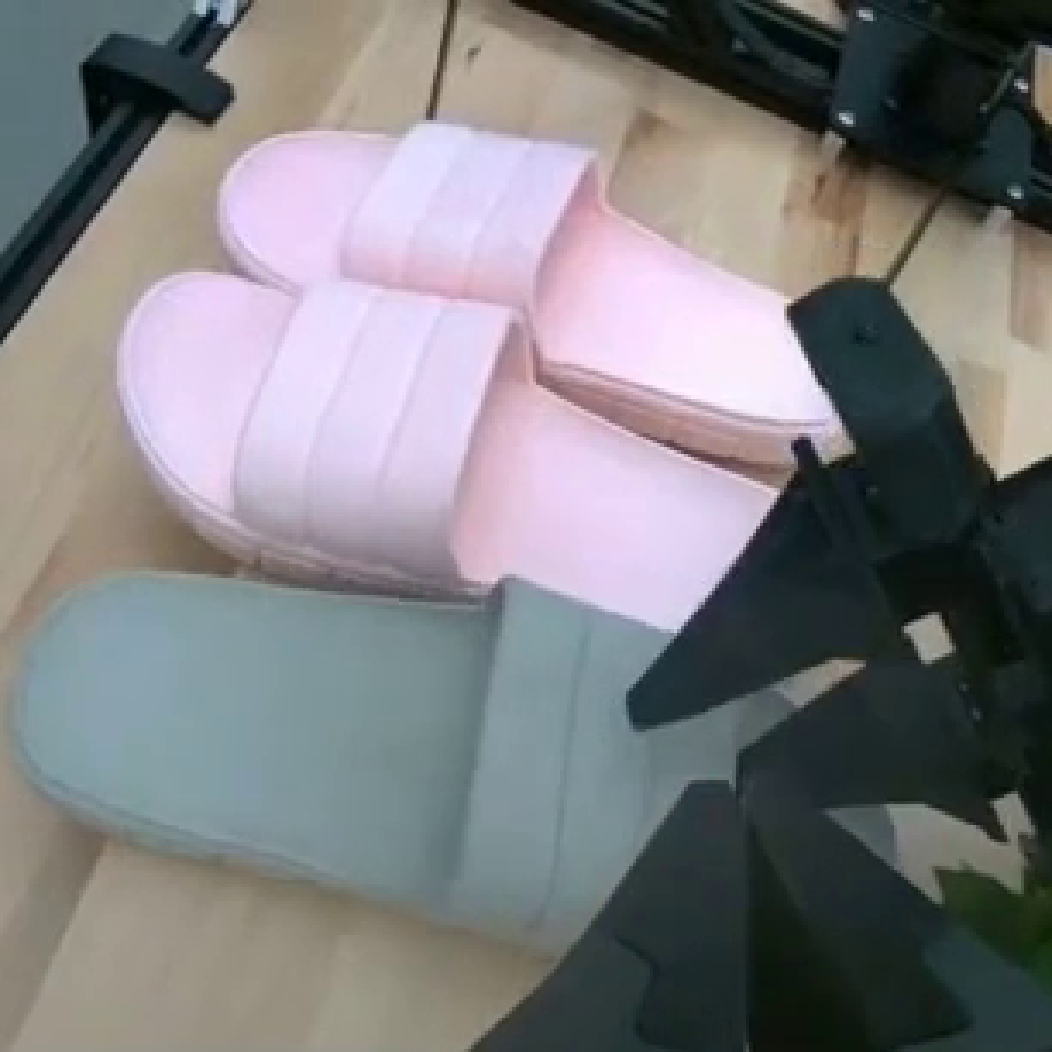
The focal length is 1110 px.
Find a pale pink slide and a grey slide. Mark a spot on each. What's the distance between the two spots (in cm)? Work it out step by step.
Pale pink slide: at (366, 452), depth ≈ 33.7 cm
Grey slide: at (366, 744), depth ≈ 32.2 cm
Offset in the image plane ≈ 8.7 cm
Depth offset = 33.7 − 32.2 = 1.5 cm
Total distance = √(offset in the image plane² + depth offset²) = √(8.7² + 1.5²) = 8.8 cm
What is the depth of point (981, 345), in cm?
60.1
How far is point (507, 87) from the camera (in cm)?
58.7
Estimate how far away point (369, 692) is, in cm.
33.0
